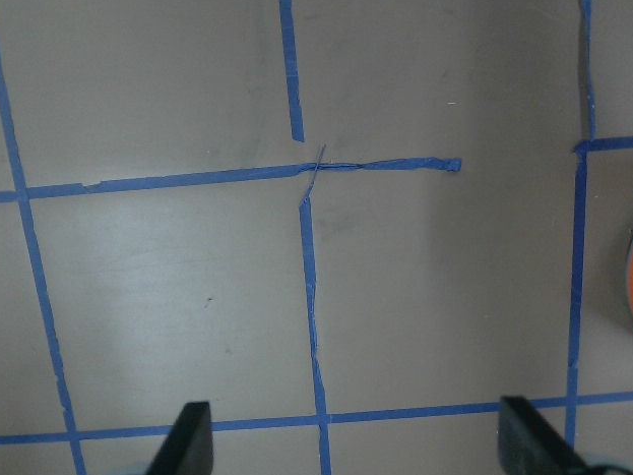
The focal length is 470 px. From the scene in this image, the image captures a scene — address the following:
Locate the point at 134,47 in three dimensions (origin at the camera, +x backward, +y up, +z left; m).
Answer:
(-0.383, 0.155, 0.148)

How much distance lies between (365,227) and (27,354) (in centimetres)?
34.1

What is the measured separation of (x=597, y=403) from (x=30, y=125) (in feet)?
1.89

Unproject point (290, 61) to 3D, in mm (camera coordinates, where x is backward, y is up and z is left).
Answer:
(-384, 144, 22)

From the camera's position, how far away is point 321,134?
1.301 ft

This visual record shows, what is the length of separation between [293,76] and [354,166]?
0.09 metres

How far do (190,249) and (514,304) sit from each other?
0.979 ft

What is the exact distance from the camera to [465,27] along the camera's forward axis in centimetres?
37.5

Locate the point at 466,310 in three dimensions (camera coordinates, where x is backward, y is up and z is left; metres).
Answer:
(-0.431, -0.067, -0.138)

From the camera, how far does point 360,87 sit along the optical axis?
1.271 ft

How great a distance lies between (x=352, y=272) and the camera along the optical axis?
42.4cm

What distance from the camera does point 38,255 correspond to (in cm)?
42.5

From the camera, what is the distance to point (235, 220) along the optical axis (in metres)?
0.41

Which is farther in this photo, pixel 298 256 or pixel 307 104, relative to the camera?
pixel 298 256

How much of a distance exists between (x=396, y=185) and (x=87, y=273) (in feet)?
0.95

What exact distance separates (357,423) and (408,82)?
0.32 meters

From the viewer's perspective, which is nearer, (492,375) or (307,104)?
(307,104)

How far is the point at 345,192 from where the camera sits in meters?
0.41

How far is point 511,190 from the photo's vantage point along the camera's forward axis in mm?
405

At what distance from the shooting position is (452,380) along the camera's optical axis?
0.45 metres

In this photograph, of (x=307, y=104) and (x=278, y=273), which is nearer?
(x=307, y=104)
